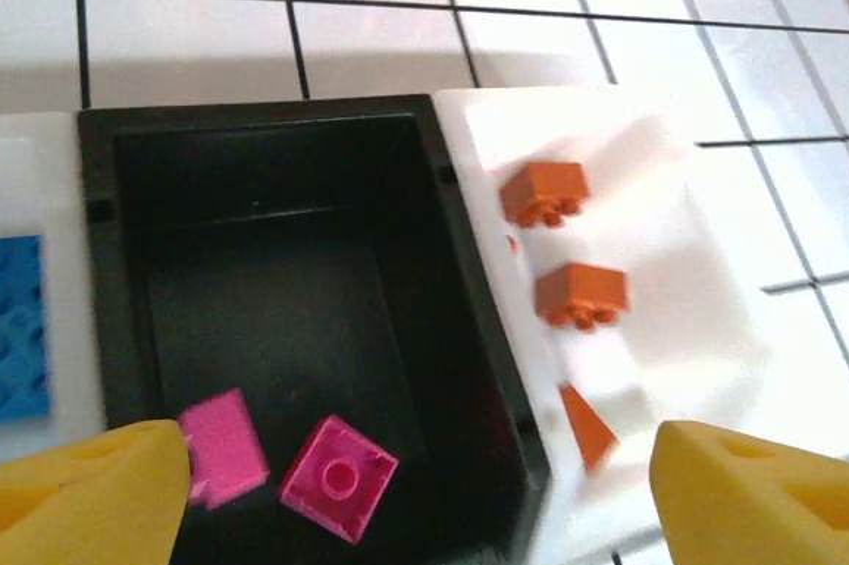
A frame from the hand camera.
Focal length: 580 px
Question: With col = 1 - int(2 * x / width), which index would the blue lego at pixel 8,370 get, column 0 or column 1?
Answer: column 1

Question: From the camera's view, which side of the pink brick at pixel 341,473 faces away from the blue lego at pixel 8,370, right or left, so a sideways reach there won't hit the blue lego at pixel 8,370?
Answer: right

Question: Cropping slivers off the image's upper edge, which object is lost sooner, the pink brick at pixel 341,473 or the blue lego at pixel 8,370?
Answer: the blue lego

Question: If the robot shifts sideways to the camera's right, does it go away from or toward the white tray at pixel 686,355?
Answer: toward

